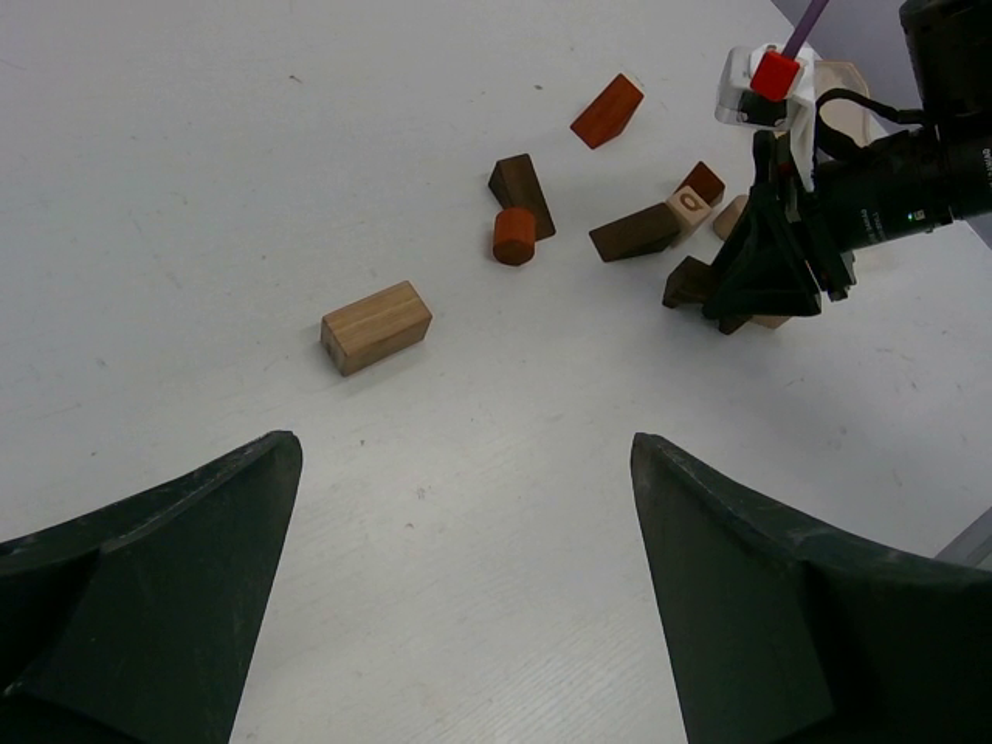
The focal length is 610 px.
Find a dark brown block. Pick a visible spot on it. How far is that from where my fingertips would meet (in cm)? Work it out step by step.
Where the fingertips would meet: pixel (462, 446), depth ≈ 14.9 cm
Dark brown block: pixel (515, 185), depth ≈ 44.9 cm
Forward = object depth − fingertip depth = 44.9 − 14.9 = 30.0 cm
Right of the fingertips ≈ 2.8 cm
Down from the fingertips ≈ -15.9 cm
Distance = √(forward² + right² + down²) = √(30.0² + 2.8² + (-15.9)²) = 34.1 cm
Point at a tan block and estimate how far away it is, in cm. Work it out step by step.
Location: (366, 332)
Edges: (328, 349), (423, 304)
Size in pixels = √((423 − 328)² + (349 − 304)²) = 105 px
True size ≈ 6.3 cm
Depth = focal length × true size ÷ size in pixels = 610 × 6.3 ÷ 105 = 36.6 cm
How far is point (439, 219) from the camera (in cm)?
44.0
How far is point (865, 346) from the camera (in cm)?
50.8
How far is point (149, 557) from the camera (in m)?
0.085
